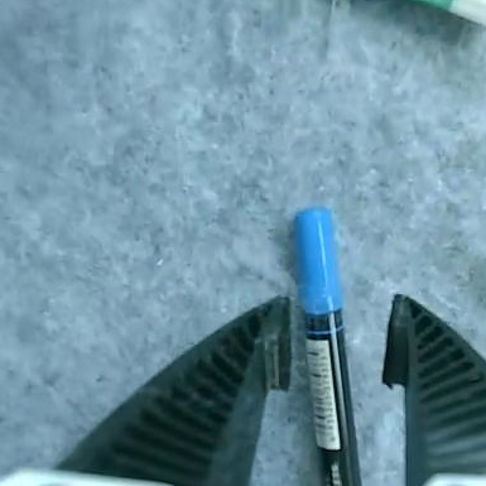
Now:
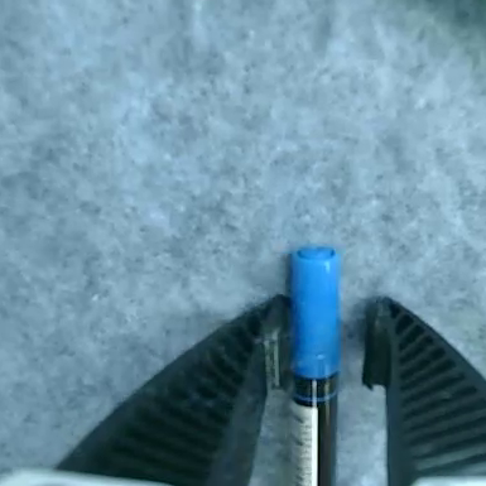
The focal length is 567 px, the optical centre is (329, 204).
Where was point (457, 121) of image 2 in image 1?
[427, 105]
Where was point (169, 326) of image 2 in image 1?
[218, 285]
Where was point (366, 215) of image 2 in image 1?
[367, 182]
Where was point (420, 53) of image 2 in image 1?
[394, 58]
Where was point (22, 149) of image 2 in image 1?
[107, 147]
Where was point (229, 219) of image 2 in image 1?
[262, 192]
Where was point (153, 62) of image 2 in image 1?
[203, 77]
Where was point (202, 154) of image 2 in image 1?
[241, 142]
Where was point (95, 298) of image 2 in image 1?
[160, 263]
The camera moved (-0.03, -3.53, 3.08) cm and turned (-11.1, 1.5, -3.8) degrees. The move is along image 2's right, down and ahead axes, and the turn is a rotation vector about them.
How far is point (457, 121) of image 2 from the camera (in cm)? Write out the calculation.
In image 1: (427, 105)
Lens distortion: small
With the camera's turn undone = (427, 105) rotated by (11.1, -1.5, 3.8) degrees = (427, -6)
Parallax in y = -6 - 121 = -127 px
Pixels from centre = -6 - 204 = -210 px
Depth = (focal length × move down - pixels from centre × move ahead) / parallax = (567 × (-3.53) - (-210) × 3.08) / (-127) = (-2001.51 - (-646.8)) / (-127) = -1354.71 / (-127) = 10.7 cm
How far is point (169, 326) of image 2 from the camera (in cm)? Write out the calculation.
In image 1: (218, 285)
Lens distortion: small
With the camera's turn undone = (218, 285) rotated by (11.1, -1.5, 3.8) degrees = (202, 167)
Parallax in y = 167 - 326 = -159 px
Pixels from centre = 167 - 204 = -37 px
Depth = (focal length × move down - pixels from centre × move ahead) / parallax = (567 × (-3.53) - (-37) × 3.08) / (-159) = (-2001.51 - (-113.96)) / (-159) = -1887.55 / (-159) = 11.9 cm
